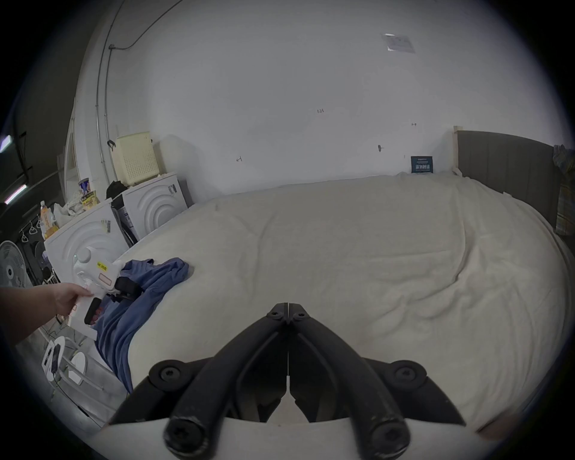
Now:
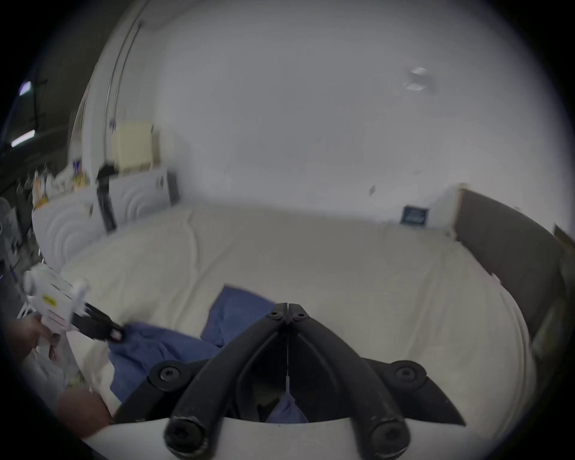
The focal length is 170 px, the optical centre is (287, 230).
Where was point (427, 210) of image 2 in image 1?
[431, 157]
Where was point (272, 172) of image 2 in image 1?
[284, 151]
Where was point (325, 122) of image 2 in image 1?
[323, 96]
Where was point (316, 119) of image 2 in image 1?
[314, 95]
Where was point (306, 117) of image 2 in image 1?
[305, 95]
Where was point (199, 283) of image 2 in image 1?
[259, 240]
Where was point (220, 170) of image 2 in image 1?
[232, 162]
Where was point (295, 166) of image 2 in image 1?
[305, 140]
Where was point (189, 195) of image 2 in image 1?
[204, 194]
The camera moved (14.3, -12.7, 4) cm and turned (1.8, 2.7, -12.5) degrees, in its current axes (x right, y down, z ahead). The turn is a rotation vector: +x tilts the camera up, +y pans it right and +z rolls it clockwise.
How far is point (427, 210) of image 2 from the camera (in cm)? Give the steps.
In image 1: (431, 157)
Lens distortion: too large to triangulate
Depth by eye ≈ 82.3 cm
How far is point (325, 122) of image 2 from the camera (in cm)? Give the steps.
In image 1: (323, 96)
Lens distortion: too large to triangulate
Depth by eye ≈ 84.9 cm
